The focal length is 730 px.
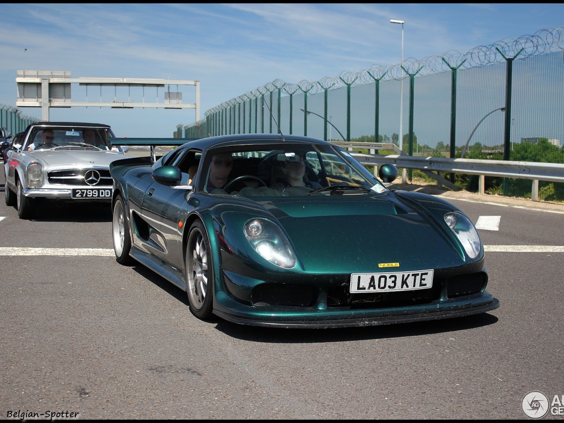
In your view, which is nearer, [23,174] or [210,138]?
[210,138]

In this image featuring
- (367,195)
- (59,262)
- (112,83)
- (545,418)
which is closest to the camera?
(545,418)

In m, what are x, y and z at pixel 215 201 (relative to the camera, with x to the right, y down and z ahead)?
(-0.45, -0.07, 4.91)

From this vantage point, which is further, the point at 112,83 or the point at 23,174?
the point at 112,83

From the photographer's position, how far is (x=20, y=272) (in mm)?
6409

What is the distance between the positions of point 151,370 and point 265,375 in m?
0.58

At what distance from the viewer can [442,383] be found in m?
3.53

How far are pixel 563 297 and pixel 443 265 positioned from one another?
1.62 m

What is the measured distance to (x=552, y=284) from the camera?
5946 millimetres

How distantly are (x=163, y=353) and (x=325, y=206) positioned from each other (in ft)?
4.89

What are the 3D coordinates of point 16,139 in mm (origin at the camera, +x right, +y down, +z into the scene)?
(-5199, -1407, 14213)

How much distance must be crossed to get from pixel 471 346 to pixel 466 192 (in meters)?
11.4

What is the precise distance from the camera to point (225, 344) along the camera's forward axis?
420cm

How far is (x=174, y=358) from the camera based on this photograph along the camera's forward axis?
3.92 meters

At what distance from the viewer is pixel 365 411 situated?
3.14 metres

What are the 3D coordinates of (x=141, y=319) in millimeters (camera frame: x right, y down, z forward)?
(-930, 714, 4802)

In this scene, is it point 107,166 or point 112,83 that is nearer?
point 107,166

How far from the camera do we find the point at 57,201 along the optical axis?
10.7m

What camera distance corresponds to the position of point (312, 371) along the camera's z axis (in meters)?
3.69

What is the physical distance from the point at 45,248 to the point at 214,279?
388 centimetres

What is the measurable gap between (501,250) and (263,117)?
22.4 meters

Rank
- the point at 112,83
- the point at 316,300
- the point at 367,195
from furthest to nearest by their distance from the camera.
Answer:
the point at 112,83 → the point at 367,195 → the point at 316,300

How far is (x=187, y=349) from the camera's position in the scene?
4090 millimetres
